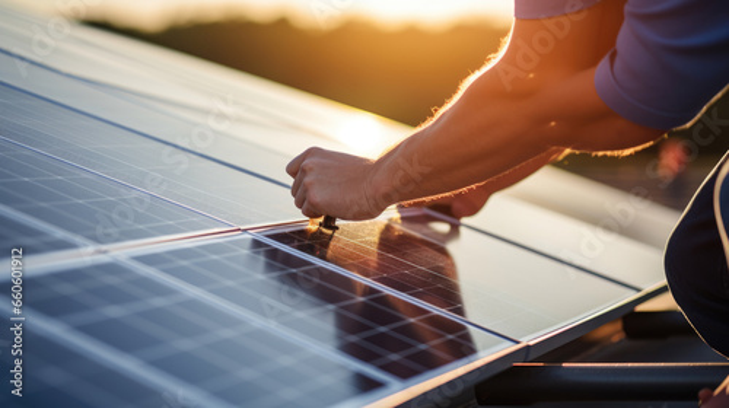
Find the depth of the solar panel at column 467, row 273. Give it in m. 1.61 meters
